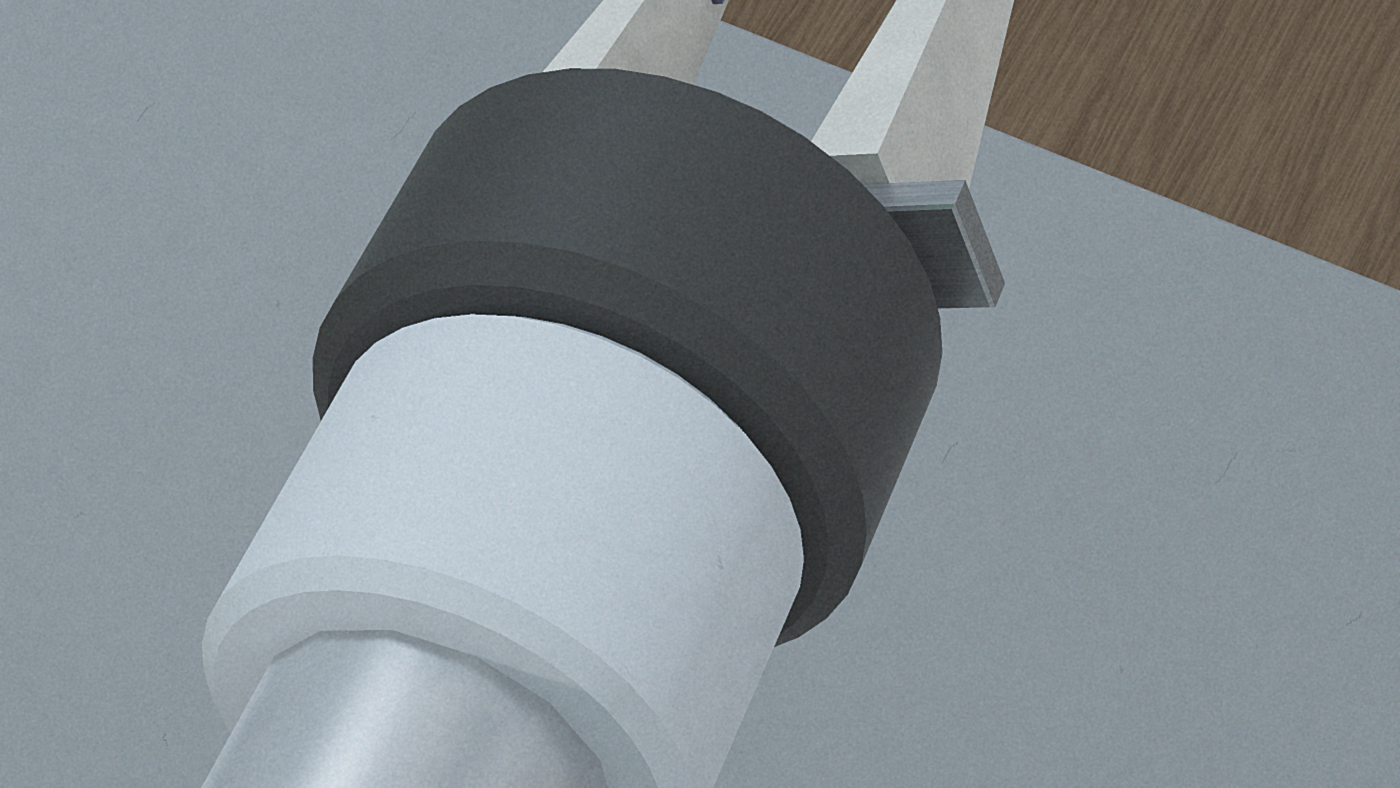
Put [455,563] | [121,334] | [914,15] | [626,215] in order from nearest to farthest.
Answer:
[455,563] < [626,215] < [914,15] < [121,334]

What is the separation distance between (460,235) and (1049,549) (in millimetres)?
401

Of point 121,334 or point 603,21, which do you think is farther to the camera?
point 121,334

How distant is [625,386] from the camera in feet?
1.461

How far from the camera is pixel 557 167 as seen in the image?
46.2cm

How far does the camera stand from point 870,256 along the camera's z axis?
1.545 feet

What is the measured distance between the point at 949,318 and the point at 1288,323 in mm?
85

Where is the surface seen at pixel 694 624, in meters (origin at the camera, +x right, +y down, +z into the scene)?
(-0.001, 0.029, 0.437)

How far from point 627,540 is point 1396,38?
1510mm

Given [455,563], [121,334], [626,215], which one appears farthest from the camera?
[121,334]

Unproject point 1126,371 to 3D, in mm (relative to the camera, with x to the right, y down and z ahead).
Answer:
(106, -6, 863)

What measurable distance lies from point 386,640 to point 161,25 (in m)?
0.519

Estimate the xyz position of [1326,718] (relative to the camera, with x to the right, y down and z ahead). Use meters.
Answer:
(0.147, 0.076, 0.813)

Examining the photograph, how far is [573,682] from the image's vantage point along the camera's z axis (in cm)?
42.4

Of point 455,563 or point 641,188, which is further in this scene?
point 641,188

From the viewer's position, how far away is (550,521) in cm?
43.0

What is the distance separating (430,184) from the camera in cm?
47.4

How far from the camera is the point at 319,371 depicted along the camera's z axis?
48.3cm

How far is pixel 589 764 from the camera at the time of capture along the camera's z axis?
17.00 inches

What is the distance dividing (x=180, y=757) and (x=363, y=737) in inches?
15.85

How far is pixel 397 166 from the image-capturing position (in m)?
0.896
